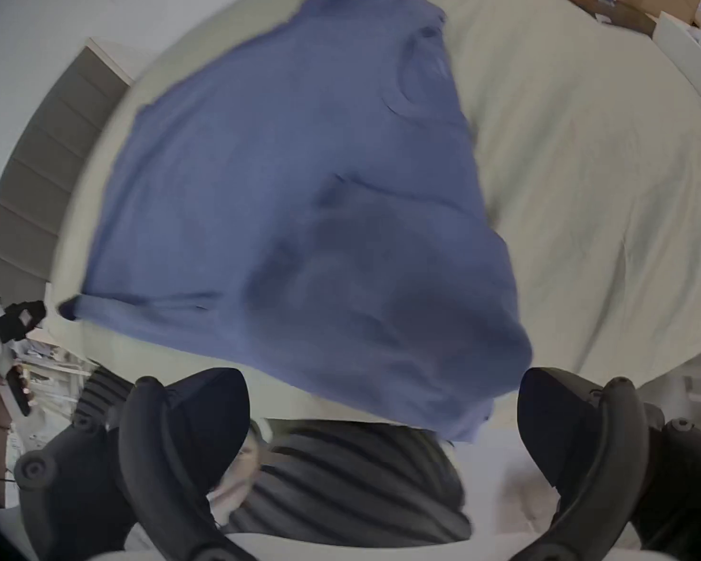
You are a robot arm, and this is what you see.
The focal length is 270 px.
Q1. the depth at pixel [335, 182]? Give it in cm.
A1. 20.1 cm.

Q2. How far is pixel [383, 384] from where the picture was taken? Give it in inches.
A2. 6.4 in.

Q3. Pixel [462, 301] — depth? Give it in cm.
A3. 15.5 cm.

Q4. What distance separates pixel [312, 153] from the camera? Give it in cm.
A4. 21.2 cm.

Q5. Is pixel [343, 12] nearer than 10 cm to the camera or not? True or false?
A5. False.

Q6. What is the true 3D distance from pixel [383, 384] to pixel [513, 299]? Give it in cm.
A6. 9.6 cm.

